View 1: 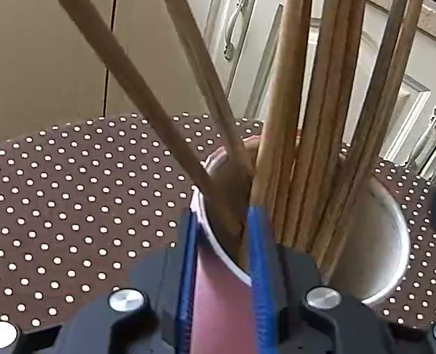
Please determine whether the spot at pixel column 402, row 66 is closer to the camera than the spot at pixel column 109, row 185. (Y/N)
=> Y
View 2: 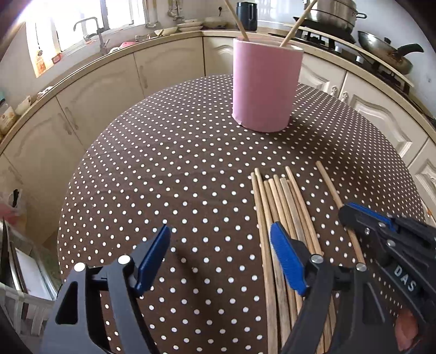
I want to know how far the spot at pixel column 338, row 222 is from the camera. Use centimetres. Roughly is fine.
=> 13 cm
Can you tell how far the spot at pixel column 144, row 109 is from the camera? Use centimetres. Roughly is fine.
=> 25 cm
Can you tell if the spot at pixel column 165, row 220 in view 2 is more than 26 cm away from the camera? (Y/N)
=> N
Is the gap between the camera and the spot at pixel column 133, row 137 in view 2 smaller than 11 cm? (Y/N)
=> N
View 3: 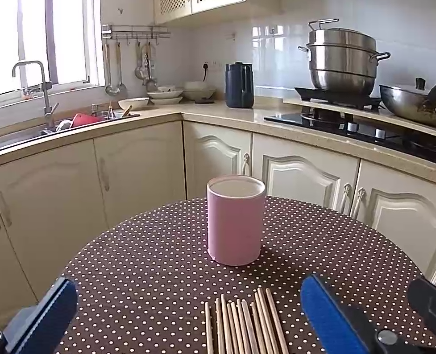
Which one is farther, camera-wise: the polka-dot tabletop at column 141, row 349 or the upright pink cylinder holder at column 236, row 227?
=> the upright pink cylinder holder
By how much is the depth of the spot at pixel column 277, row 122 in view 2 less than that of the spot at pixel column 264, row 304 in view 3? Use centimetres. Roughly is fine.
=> 12 cm
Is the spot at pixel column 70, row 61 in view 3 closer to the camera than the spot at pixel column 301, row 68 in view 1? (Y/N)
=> N
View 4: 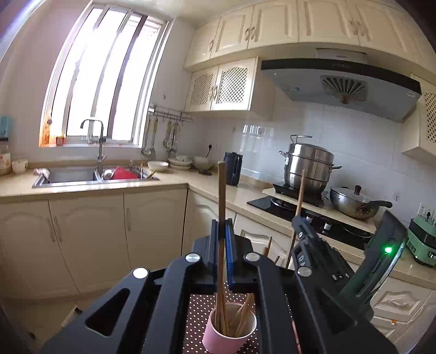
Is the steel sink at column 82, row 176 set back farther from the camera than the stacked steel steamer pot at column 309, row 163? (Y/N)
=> Y
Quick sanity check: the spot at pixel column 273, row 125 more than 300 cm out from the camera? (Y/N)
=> N
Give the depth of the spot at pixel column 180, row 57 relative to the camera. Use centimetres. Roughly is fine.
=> 130 cm
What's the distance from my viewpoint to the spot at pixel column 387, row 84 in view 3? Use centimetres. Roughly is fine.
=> 106 cm
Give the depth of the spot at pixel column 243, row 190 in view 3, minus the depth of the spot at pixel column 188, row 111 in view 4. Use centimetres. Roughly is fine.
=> -110 cm
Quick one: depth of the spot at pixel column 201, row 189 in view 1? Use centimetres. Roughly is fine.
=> 13 cm
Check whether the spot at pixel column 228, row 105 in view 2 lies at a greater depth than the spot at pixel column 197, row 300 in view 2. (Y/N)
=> Y
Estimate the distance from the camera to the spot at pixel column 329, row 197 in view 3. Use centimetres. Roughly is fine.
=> 84 cm
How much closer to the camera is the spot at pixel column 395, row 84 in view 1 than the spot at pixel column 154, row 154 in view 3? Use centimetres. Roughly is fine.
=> 106 cm
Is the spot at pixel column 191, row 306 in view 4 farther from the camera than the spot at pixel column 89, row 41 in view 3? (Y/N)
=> N
